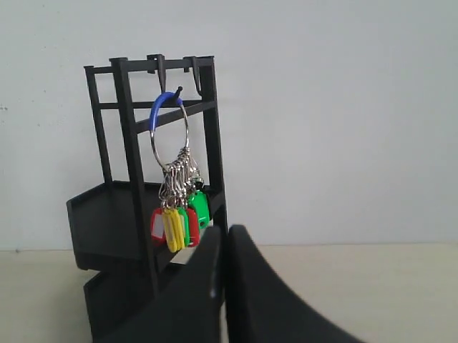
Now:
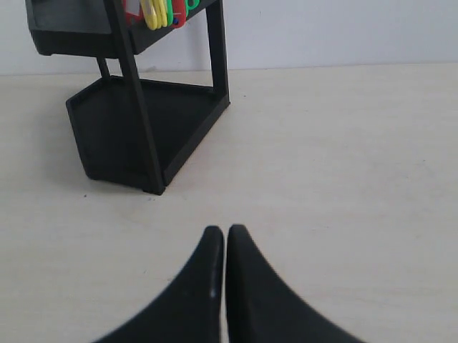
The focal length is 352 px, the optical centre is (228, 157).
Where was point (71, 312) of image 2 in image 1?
out of view
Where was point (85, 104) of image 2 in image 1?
[100, 288]
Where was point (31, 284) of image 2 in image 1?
out of view
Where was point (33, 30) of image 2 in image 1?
[77, 251]
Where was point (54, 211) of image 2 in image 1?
out of view
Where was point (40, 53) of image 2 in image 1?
[78, 267]
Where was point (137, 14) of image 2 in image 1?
[161, 237]
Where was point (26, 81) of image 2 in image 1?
[46, 258]
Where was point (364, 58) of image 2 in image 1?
[350, 238]
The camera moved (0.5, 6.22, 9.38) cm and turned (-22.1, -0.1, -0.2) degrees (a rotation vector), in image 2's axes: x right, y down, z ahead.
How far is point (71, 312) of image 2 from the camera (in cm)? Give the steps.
Same point in image 1: out of view, so can't triangulate
Depth by eye ≈ 29.3 cm
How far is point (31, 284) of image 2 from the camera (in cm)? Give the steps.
Same point in image 1: out of view, so can't triangulate
Depth by eye ≈ 31.9 cm
